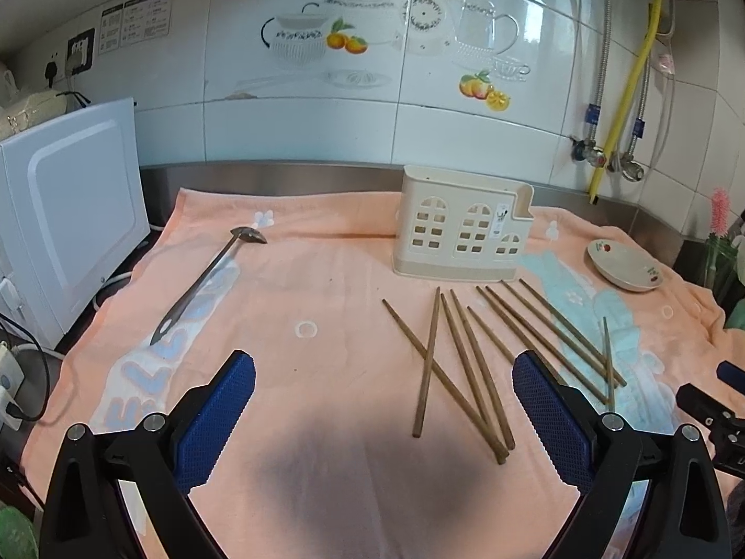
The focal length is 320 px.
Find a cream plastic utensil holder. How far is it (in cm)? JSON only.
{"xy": [464, 225], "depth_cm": 41.5}
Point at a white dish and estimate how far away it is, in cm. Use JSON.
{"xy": [623, 266], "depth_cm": 54.9}
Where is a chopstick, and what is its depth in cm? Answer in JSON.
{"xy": [435, 315], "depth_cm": 38.1}
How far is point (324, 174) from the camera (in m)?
0.507
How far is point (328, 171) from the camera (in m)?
0.506
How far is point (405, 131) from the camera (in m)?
0.510
